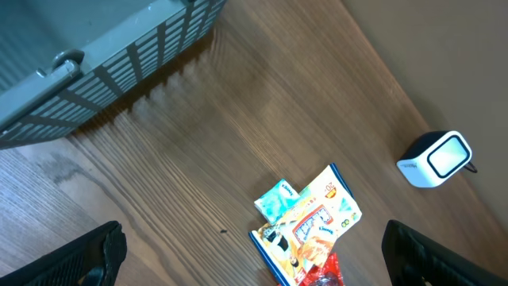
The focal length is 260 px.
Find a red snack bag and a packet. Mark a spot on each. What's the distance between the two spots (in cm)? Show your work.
Red snack bag: pixel (329, 272), depth ≈ 51.2 cm
Packet: pixel (294, 242), depth ≈ 48.7 cm
Difference across the image ≈ 10.3 cm
Depth difference = 51.2 - 48.7 = 2.5 cm
Distance = √(difference across the image² + depth difference²) = √(10.3² + 2.5²) = 10.6 cm
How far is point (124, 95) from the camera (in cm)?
43.3
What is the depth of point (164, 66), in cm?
45.5
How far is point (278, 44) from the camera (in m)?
0.525
